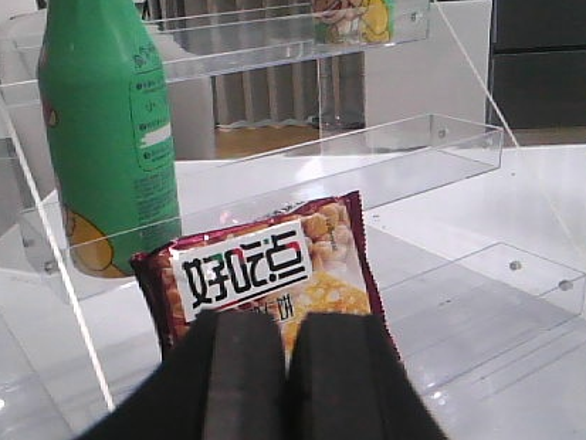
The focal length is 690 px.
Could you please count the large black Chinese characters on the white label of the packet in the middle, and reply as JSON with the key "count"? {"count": 3}
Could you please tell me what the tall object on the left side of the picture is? It is a green bottle.
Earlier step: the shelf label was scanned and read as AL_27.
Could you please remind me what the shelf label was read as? AL_27
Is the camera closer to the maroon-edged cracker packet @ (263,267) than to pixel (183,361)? no
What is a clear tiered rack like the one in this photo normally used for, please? Holding and displaying items
